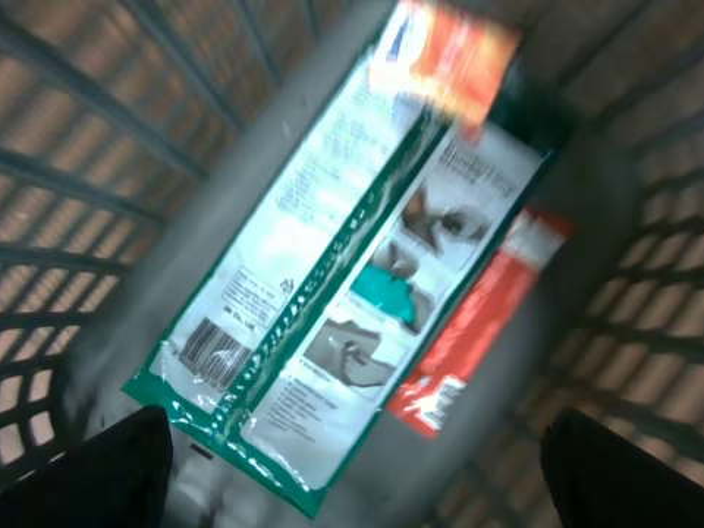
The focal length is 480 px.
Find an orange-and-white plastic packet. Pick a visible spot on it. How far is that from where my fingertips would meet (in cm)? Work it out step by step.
Where the fingertips would meet: at (349, 433), depth: about 9.5 cm
Orange-and-white plastic packet: at (446, 50), depth: about 28.1 cm
Ahead = object depth - fingertip depth = 28.1 - 9.5 = 18.6 cm
Right of the fingertips: about 5.6 cm
Down from the fingertips: about -16.1 cm
Distance = sqrt(ahead^2 + right^2 + down^2) = sqrt(18.6^2 + 5.6^2 + (-16.1)^2) = 25.2 cm
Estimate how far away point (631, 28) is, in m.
0.225
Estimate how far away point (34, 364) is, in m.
0.264
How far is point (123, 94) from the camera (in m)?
0.187
